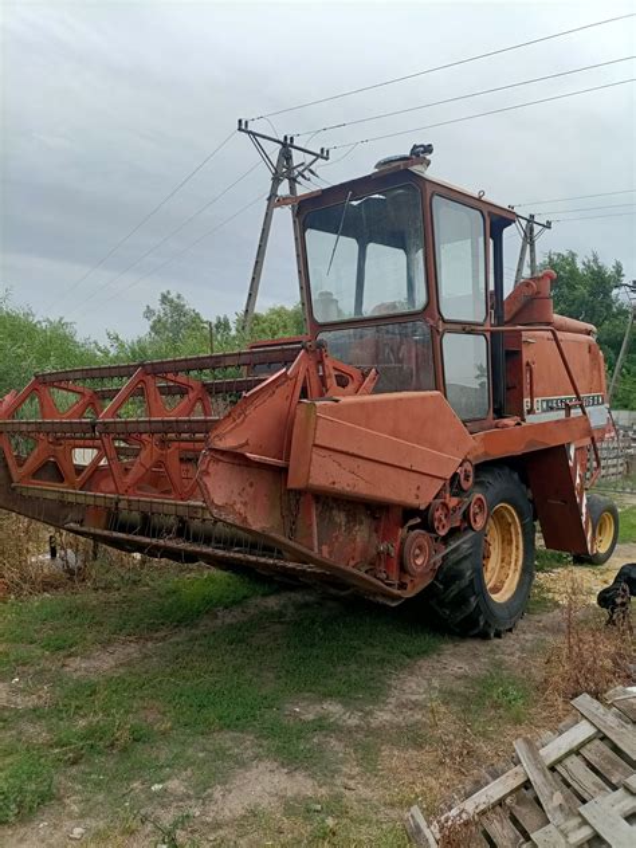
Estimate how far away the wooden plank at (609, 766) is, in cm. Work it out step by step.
Opposite edges: (587, 743), (625, 780)
True span ~ 20.0 cm
Apparent span = sqrt((625 - 587)**2 + (780 - 743)**2) = 53 px
Focal length ~ 700 px
Distance from the camera = focal length * true span / apparent span = 700 * 20.0 / 53 = 264.2 cm
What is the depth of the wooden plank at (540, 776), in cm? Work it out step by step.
Opposite edges: (523, 738), (565, 821)
True span ~ 34.1 cm
Apparent span = sqrt((565 - 523)**2 + (821 - 738)**2) = 93 px
Distance from the camera = focal length * true span / apparent span = 700 * 34.1 / 93 = 256.7 cm
